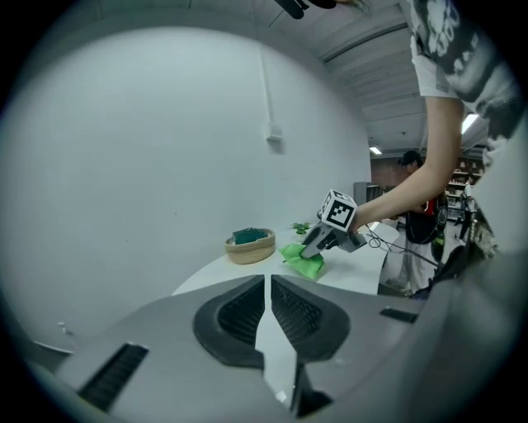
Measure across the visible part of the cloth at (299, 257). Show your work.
Physical size ≈ 12.8 cm
Opposite edges: (282, 247), (319, 270)
Size in pixels = √((319 - 282)² + (270 - 247)²) = 44 px
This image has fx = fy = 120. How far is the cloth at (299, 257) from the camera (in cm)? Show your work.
Distance from the camera = focal length · physical size / size in pixels = 120 · 12.8 / 44 = 34.9 cm
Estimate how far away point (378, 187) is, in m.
1.474
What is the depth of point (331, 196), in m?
0.278
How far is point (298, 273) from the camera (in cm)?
38.8
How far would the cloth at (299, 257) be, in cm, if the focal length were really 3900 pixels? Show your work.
Distance from the camera = focal length · physical size / size in pixels = 3900 · 12.8 / 44 = 1134.5 cm
